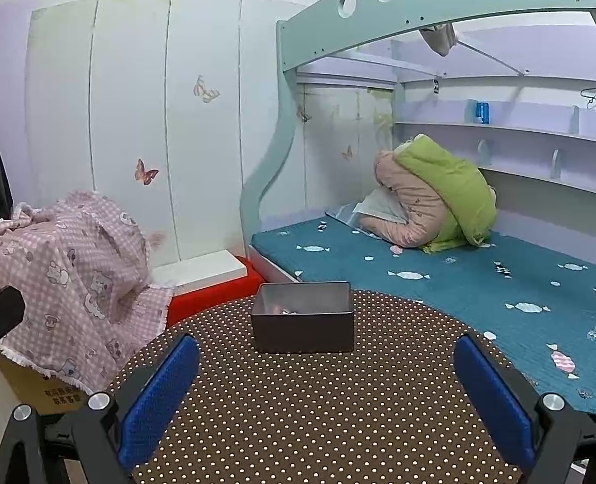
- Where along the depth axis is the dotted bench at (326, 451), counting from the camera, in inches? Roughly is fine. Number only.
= 11
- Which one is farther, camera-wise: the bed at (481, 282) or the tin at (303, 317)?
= bed
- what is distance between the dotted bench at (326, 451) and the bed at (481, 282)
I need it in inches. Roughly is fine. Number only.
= 43
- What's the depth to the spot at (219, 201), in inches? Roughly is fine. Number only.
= 66
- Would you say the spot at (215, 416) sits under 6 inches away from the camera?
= no
